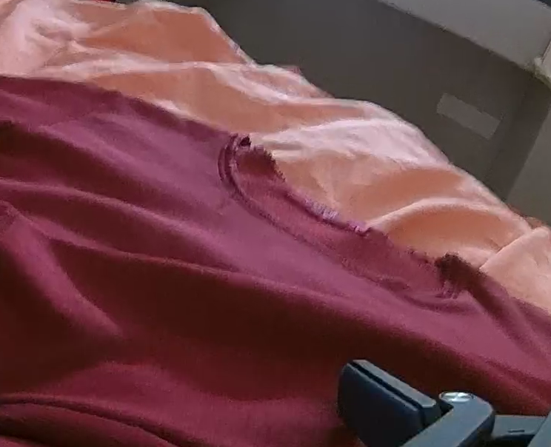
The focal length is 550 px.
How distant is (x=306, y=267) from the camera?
0.263 meters

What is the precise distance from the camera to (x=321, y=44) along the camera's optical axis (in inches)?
83.21

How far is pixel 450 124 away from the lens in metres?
2.090

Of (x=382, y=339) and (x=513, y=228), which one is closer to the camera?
(x=382, y=339)

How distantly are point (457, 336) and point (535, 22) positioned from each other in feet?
4.950

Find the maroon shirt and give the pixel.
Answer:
(127, 280)

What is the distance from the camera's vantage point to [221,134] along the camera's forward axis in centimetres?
39.0

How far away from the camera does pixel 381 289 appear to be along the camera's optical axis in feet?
0.934

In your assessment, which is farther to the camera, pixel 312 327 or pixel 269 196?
pixel 269 196

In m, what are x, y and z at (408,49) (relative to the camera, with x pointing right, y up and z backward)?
(0.537, 0.667, -2.033)

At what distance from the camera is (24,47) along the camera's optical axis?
0.493 m

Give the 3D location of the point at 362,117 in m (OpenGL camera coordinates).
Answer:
(0.100, 0.118, -0.606)

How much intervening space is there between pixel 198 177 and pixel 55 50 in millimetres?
303

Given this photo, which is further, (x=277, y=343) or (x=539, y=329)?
(x=539, y=329)

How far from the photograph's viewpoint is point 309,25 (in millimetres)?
2095

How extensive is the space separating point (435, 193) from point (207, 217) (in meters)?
0.267

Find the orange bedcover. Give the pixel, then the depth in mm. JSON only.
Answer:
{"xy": [84, 44], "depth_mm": 524}

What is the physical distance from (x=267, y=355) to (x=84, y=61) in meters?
0.409

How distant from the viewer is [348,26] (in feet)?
6.756
